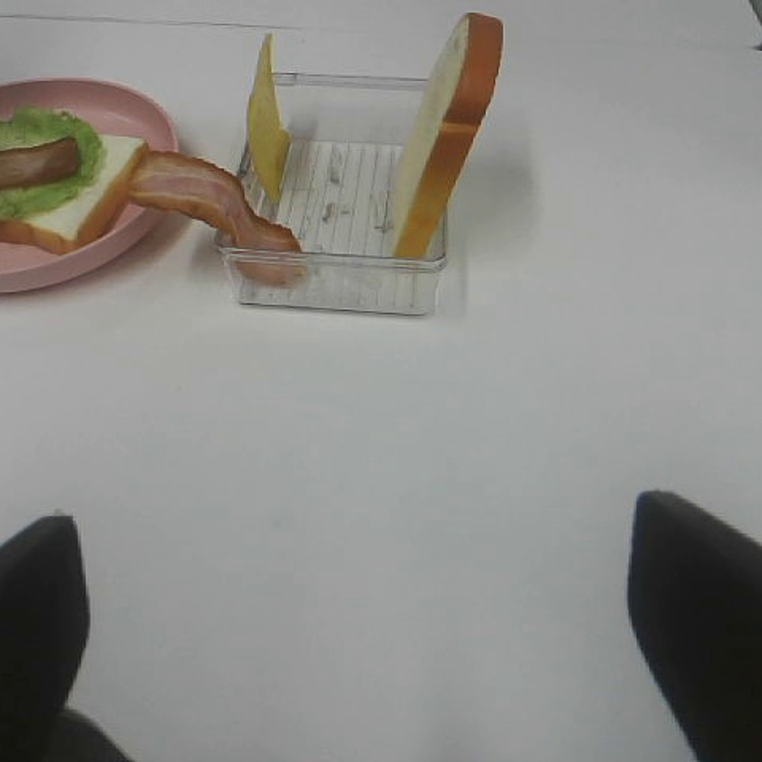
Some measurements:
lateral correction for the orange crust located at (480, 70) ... 75 mm to the right.
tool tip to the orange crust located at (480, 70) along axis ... 326 mm.
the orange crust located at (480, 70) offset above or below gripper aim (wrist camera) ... 61 mm up.
